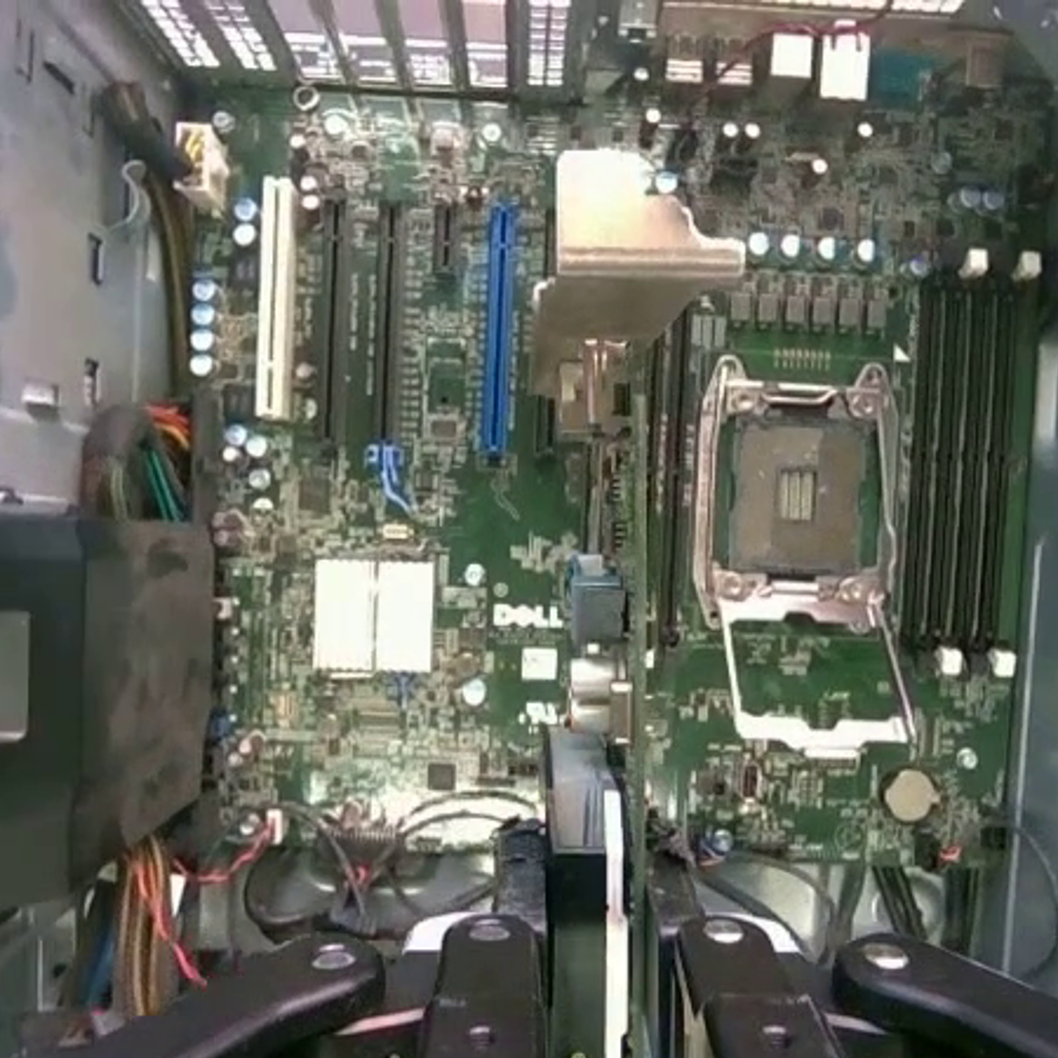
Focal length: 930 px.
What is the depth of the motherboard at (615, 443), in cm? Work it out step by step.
Physical span ≈ 30.5 cm
Edges: (218, 422), (1023, 466)
Span in the image = √((1023 − 218)² + (466 − 422)²) = 806 px
Distance from the camera = focal length × physical span ÷ span in the image = 930 × 30.5 ÷ 806 = 35.2 cm
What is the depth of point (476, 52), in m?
0.313
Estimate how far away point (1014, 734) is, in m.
0.356
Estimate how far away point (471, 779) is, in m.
0.355
